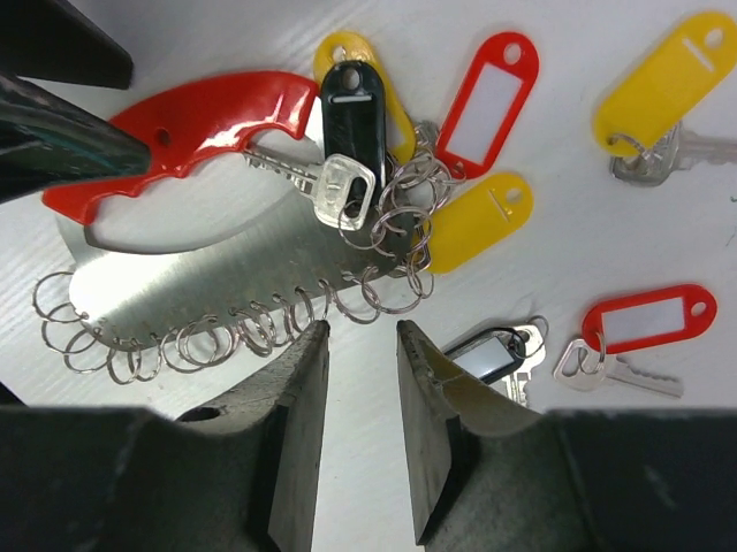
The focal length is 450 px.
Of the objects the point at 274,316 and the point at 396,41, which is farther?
the point at 274,316

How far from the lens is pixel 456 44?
0.476ft

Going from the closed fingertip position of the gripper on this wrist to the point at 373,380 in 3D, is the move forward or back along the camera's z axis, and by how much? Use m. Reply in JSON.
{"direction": "forward", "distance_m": 0.046}

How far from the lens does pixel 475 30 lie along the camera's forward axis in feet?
0.470

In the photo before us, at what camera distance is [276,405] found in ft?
0.258

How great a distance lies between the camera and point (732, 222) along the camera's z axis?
15.7 cm

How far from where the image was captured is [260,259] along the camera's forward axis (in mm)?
177

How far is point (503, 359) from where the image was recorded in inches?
7.15

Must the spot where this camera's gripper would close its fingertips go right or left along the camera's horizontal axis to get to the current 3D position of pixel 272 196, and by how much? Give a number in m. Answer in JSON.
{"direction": "left", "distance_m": 0.035}

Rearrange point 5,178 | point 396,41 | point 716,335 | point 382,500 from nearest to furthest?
point 5,178, point 396,41, point 716,335, point 382,500

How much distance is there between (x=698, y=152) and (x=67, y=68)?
20.9 centimetres

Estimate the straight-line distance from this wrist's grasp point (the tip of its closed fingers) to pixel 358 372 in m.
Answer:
0.051

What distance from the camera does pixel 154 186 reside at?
0.569 feet

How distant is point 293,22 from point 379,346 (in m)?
0.124

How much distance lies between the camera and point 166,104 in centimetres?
15.7

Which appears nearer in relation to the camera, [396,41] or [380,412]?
[396,41]

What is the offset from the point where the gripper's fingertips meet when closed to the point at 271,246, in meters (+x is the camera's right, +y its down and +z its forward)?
(-0.036, -0.029, 0.026)

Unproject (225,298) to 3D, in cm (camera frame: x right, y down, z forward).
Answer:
(-5.9, 0.9, 18.5)

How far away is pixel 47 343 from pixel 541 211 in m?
0.222

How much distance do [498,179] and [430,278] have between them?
0.045m

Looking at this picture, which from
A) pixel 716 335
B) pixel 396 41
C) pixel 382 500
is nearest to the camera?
pixel 396 41

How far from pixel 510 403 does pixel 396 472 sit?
14.8 cm

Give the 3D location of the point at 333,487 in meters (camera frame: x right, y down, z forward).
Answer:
(-0.017, 0.103, 0.220)

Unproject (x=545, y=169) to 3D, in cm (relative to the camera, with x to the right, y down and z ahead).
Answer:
(6.2, -3.8, 15.7)

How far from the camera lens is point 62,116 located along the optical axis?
0.114 meters

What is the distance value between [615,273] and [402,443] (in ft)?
0.381

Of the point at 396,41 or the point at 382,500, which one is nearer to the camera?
the point at 396,41
